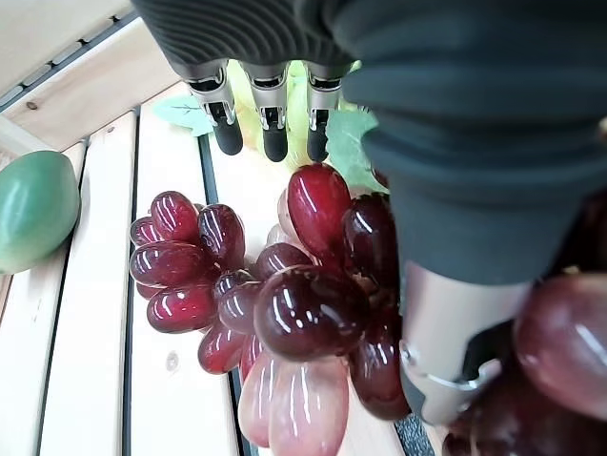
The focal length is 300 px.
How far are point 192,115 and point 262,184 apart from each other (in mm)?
112

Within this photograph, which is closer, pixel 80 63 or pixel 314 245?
pixel 314 245

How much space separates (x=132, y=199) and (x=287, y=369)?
8.97 inches

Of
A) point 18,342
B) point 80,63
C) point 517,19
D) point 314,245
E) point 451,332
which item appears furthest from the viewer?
point 80,63

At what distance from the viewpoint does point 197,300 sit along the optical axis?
0.425 ft

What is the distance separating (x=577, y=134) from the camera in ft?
0.144

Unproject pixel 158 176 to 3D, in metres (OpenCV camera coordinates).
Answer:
(-0.119, -0.042, 0.253)

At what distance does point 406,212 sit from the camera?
5.7 centimetres

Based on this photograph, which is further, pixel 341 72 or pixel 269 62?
pixel 341 72

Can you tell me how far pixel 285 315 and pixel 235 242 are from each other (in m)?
0.073

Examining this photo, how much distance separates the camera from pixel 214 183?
22.8 cm

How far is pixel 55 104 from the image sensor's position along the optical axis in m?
0.299

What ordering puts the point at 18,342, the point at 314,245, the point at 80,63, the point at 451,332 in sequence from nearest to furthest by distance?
the point at 451,332 → the point at 314,245 → the point at 18,342 → the point at 80,63

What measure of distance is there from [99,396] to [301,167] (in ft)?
0.585

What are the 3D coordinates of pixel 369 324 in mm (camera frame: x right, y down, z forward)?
(20, 29, 89)

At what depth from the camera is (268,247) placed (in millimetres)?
125

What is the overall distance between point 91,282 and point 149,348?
86 millimetres

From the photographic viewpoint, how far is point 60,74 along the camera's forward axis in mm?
283

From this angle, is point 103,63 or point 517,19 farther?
point 103,63

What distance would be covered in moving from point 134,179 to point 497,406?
0.963 ft

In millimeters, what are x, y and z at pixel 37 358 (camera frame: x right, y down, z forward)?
(-183, 90, 204)

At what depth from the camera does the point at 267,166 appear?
0.690 ft

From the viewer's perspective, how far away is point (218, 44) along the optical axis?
7.9cm
